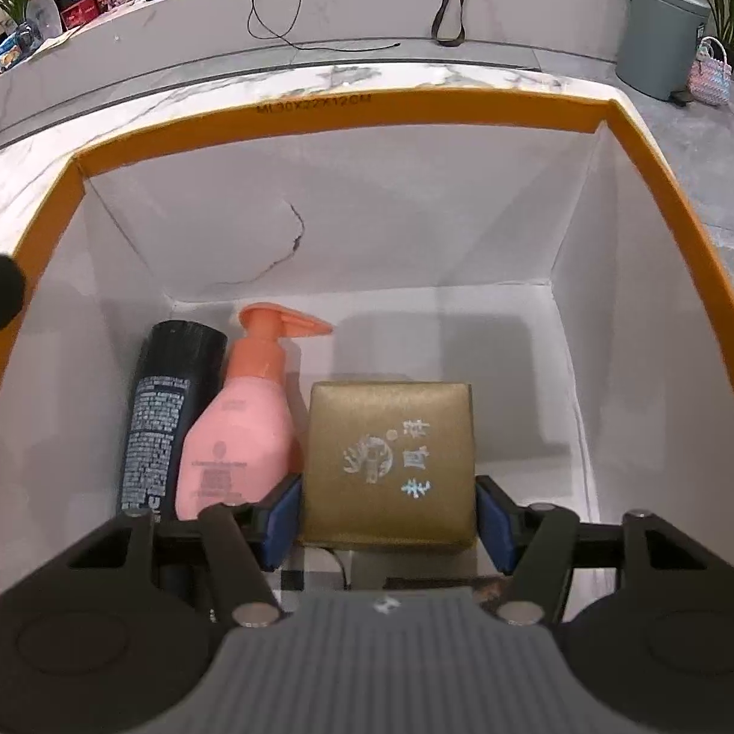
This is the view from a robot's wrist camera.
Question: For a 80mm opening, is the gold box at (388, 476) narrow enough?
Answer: yes

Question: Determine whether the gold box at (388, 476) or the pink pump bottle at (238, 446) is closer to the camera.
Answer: gold box

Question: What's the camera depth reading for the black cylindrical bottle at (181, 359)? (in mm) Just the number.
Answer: 184

